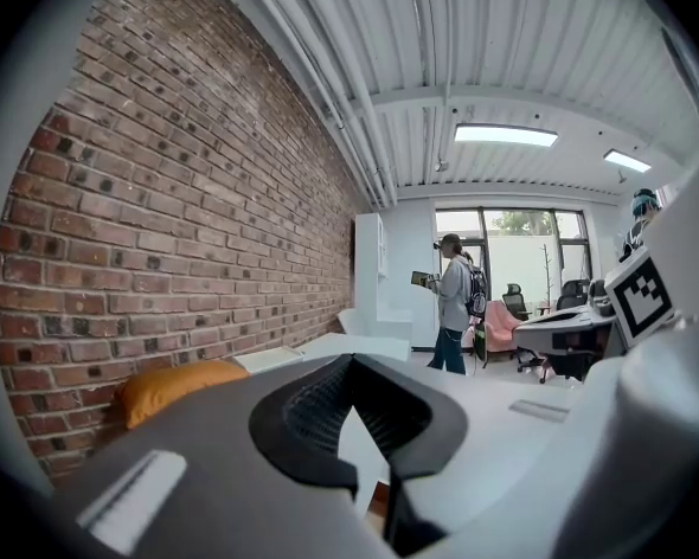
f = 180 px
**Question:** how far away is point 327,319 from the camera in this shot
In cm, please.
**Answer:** Roughly 144 cm

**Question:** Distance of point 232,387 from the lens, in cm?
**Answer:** Roughly 6 cm

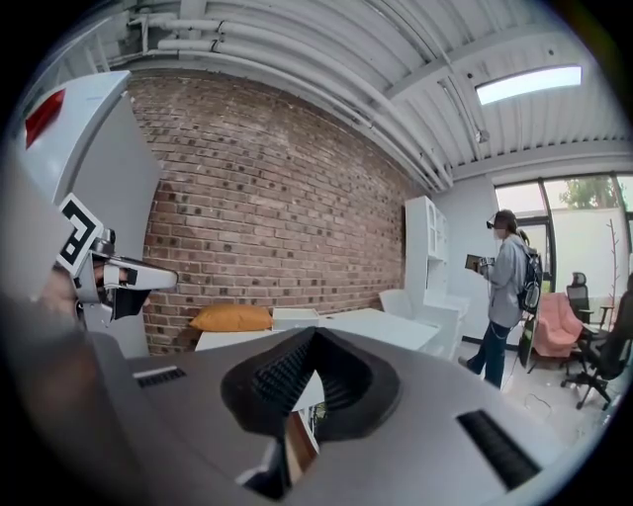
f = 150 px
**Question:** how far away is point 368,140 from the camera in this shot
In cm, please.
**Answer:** Roughly 138 cm

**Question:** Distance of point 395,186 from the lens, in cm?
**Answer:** Roughly 159 cm

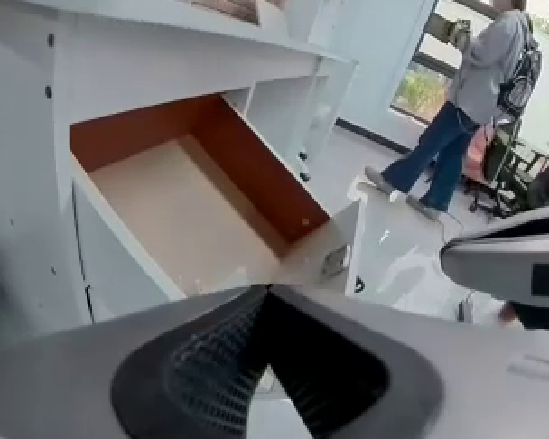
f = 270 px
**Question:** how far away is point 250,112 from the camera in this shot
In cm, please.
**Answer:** Roughly 95 cm

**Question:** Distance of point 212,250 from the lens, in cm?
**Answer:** Roughly 38 cm

